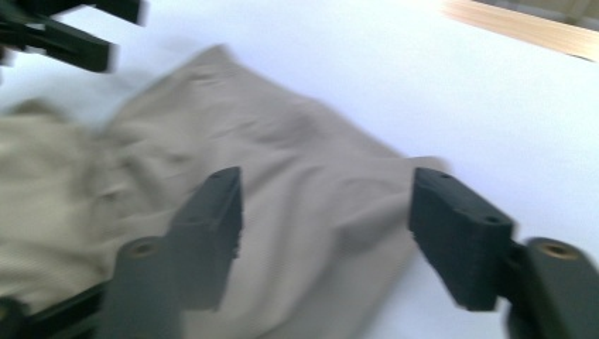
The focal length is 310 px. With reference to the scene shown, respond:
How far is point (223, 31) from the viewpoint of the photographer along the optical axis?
13.84 inches

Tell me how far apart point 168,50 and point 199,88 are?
0.09m

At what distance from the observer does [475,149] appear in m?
0.22

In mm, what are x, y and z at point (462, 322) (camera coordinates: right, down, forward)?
(81, 76, 152)

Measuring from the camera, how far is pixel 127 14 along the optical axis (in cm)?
26.9

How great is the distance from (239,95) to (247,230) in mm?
133

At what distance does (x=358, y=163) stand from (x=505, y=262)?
5.99 inches

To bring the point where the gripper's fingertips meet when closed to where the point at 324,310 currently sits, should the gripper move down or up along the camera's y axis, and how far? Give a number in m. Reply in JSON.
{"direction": "down", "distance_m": 0.067}

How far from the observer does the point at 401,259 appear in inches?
6.83

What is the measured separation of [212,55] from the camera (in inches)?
12.30

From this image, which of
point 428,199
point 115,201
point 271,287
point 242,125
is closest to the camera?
point 428,199

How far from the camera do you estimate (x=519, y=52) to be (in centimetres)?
28.8

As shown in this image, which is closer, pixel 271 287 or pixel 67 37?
pixel 271 287

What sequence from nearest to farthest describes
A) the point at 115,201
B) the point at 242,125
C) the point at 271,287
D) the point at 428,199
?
the point at 428,199 < the point at 271,287 < the point at 115,201 < the point at 242,125

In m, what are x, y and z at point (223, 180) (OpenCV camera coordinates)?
(-0.023, 0.003, 0.093)

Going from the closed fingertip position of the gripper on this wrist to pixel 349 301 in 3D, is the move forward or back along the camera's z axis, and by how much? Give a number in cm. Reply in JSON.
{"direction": "forward", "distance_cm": 4.9}

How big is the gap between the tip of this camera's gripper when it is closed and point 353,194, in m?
0.10

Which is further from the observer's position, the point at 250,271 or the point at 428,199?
the point at 250,271

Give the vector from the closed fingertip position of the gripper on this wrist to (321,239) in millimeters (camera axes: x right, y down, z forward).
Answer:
(5, 36, 72)

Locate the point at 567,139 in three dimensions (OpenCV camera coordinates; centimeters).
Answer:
(19.4, -2.2, 22.0)

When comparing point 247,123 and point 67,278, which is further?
point 247,123

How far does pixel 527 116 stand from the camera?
0.775 feet

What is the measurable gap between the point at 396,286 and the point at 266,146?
12.9 cm

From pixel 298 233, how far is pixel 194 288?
0.12m

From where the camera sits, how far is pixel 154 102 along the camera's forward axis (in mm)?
278

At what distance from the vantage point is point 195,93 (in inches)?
11.04

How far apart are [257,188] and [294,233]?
0.131 ft
